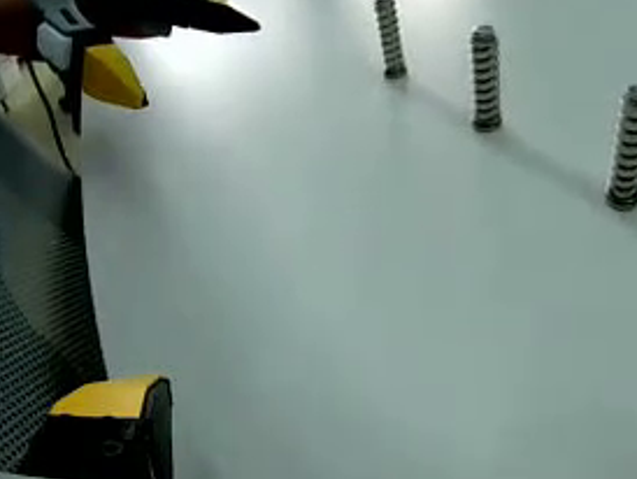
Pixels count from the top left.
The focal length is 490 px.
distance camera point (419, 477)
Measure in millimetres.
=> Roughly 138 millimetres from the viewpoint.
Find the real distance, not the image one, between point (363, 442) and point (112, 256). Measure in millimetres.
=> They're about 165 millimetres apart.
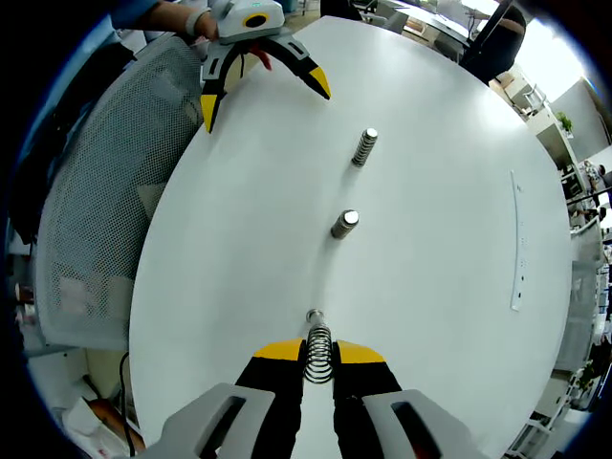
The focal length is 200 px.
distance camera point (278, 194)
Measure in millimetres.
=> Roughly 217 millimetres from the viewpoint.
Find the real distance, not the image one, between point (296, 303) and point (368, 174). Measure in millimetres.
=> They're about 169 millimetres apart.
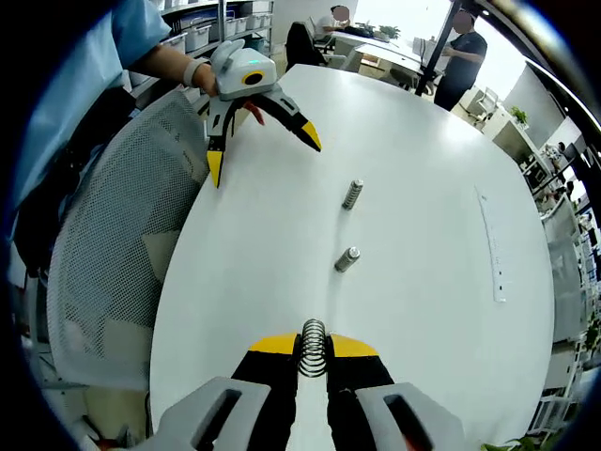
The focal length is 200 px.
distance camera point (374, 191)
Measure in millimetres.
=> Roughly 304 millimetres from the viewpoint.
Find the real distance, not the image one, between point (190, 380) and point (315, 317). Measure in millimetres.
=> They're about 187 millimetres apart.
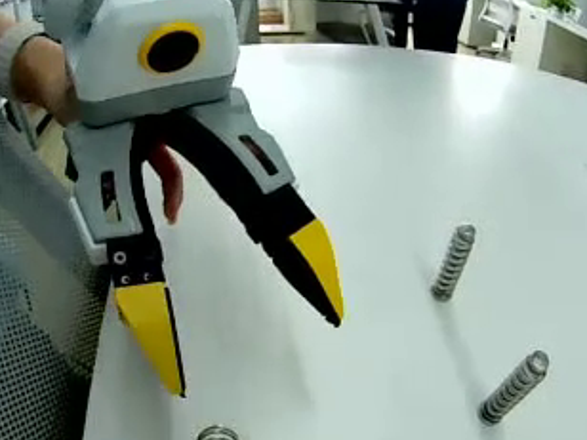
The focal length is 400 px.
distance camera point (29, 120)
Measure in millimetres.
=> Roughly 2094 millimetres from the viewpoint.
Find the real distance, not the image one, between point (477, 231) and point (345, 288). Measure in millimetres.
=> They're about 142 millimetres apart.
